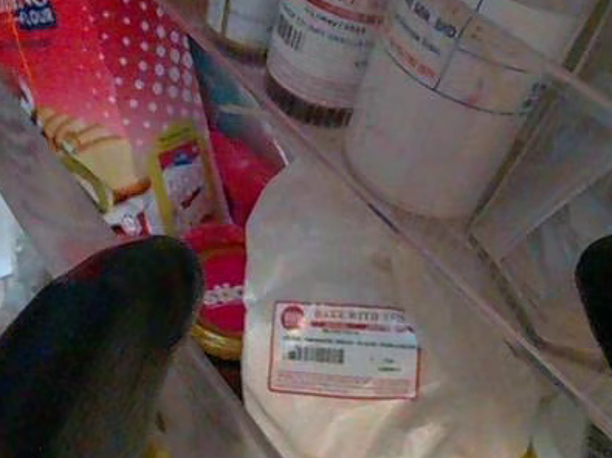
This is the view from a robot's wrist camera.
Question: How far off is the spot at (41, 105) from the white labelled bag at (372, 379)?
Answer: The distance is about 0.245 m.

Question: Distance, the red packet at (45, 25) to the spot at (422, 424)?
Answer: Just about 0.267 m.

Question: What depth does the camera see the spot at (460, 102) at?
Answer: Estimated at 0.150 m.

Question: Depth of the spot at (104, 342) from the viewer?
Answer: It's about 0.069 m away.

